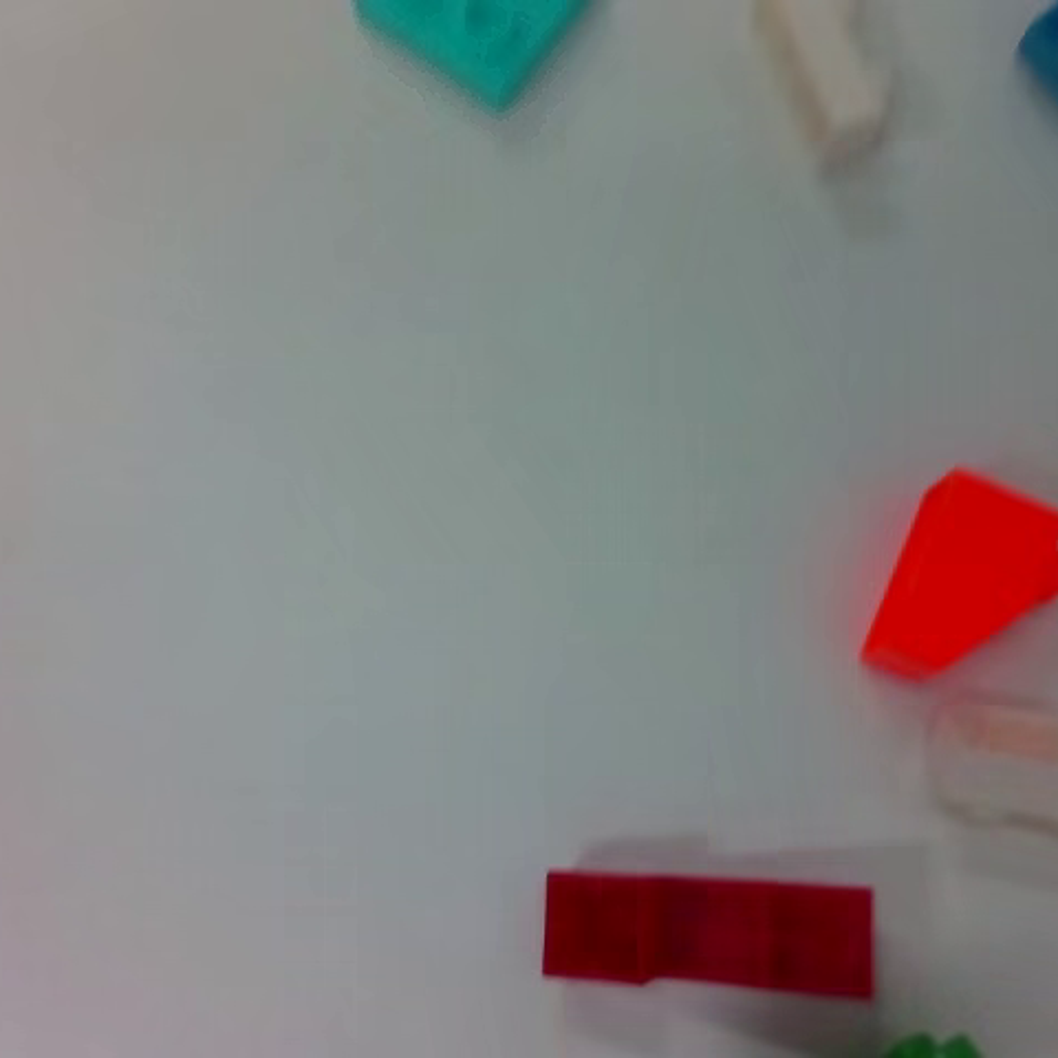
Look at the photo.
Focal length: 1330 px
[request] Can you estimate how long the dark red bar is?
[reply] It's about 0.048 m long.
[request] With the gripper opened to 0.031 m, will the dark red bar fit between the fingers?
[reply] yes
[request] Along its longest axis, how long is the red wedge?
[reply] I'd put the red wedge at 0.030 m.
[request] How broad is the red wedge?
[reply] Something like 0.020 m.
